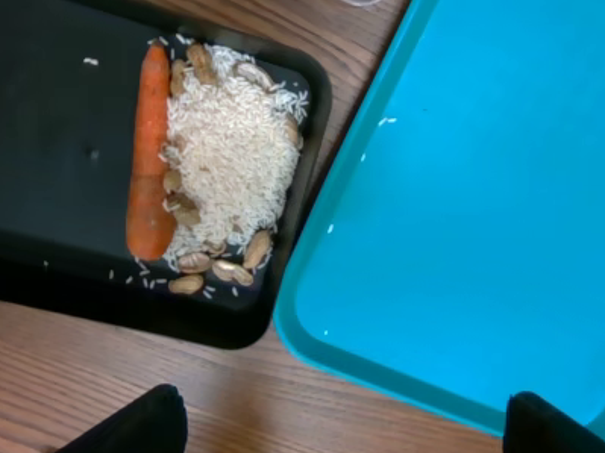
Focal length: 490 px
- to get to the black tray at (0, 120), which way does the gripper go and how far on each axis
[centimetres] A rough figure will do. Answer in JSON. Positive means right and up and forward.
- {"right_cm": -21, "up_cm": 1, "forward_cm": 23}
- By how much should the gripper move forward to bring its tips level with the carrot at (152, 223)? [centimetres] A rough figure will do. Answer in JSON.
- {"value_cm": 20}
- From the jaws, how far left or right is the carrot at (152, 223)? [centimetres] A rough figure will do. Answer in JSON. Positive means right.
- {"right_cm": -12}
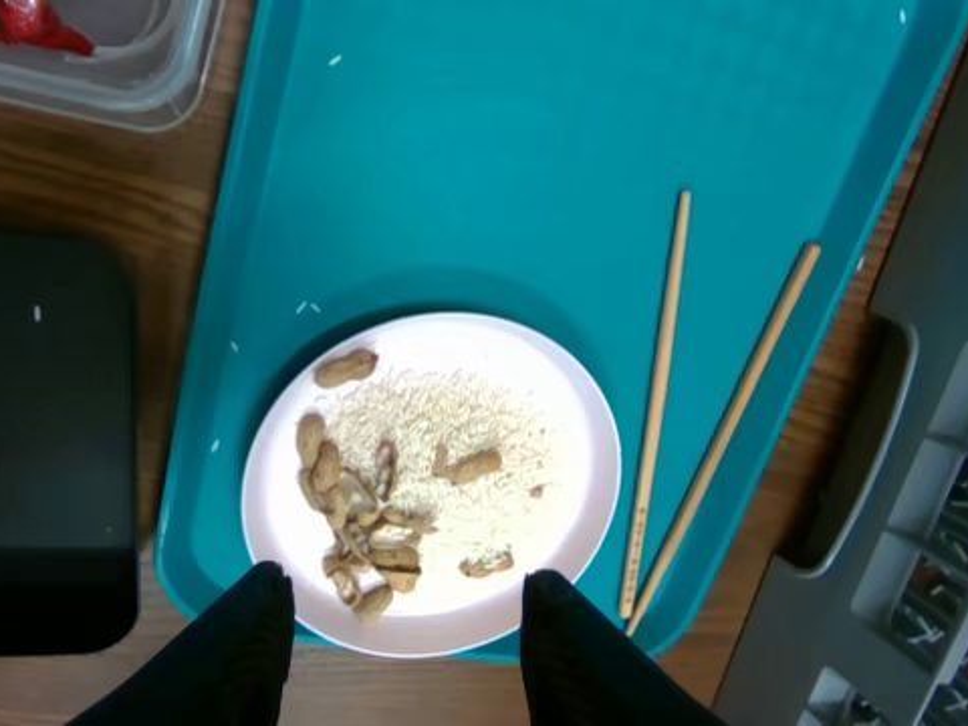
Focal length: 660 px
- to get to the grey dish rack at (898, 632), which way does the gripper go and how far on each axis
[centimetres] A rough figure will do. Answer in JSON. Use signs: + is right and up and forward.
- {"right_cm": 25, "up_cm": -19, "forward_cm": 17}
